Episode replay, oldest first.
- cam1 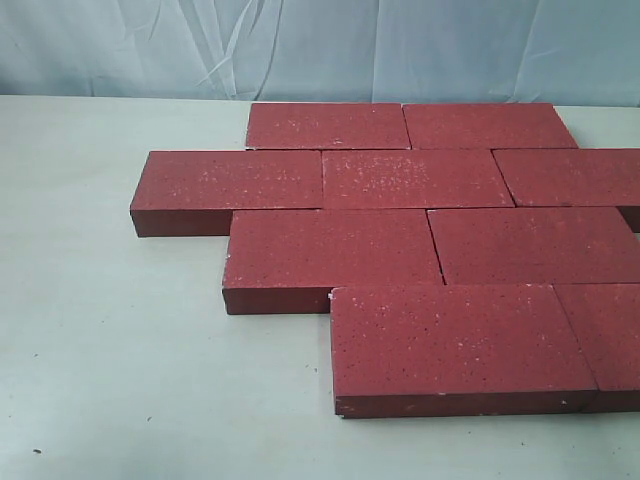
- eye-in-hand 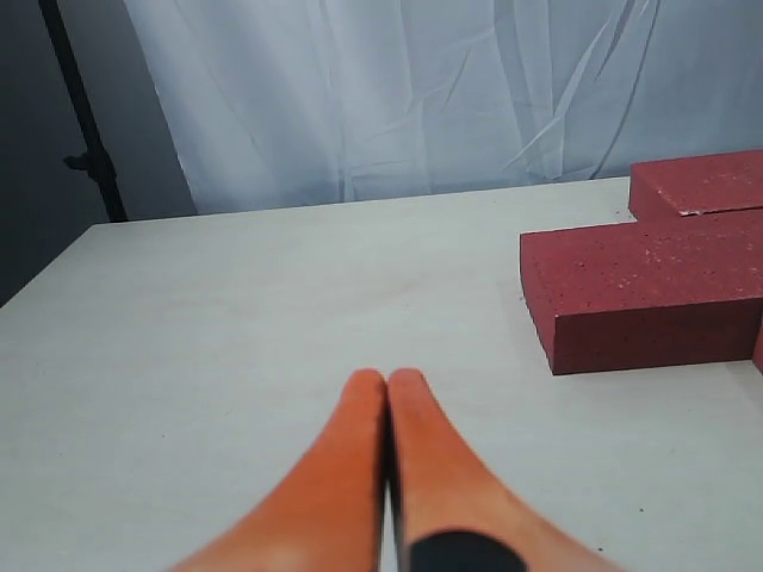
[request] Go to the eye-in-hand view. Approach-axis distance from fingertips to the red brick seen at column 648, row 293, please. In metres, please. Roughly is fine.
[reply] 0.26 m
